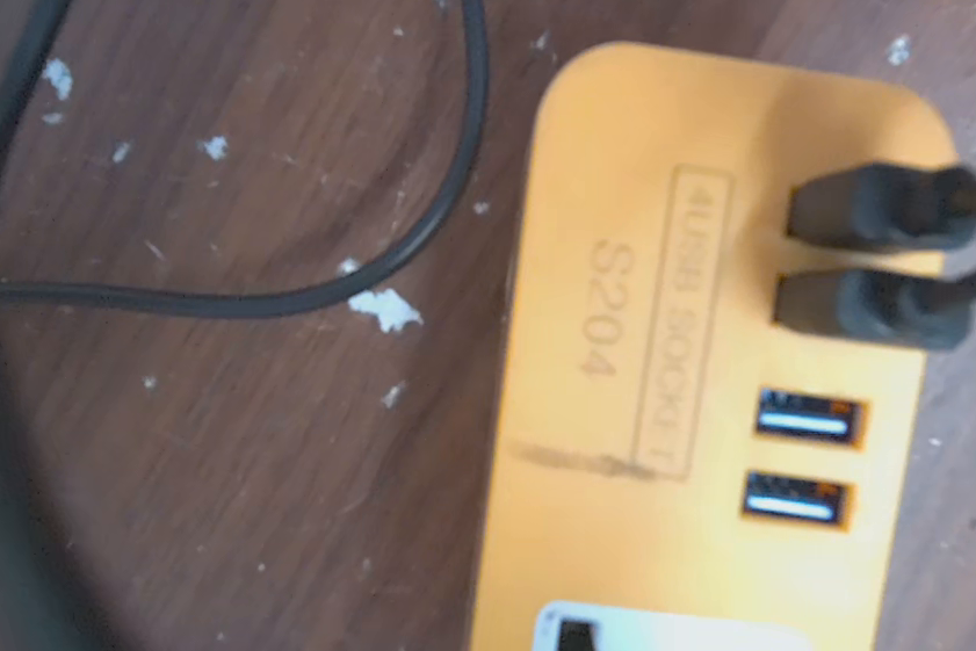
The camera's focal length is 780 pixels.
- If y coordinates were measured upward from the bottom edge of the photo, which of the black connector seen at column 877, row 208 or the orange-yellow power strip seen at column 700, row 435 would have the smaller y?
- The orange-yellow power strip.
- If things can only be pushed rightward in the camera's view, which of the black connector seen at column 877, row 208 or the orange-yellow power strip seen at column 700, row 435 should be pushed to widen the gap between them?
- The black connector.
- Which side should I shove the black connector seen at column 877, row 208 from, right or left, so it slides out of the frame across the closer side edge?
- Left.
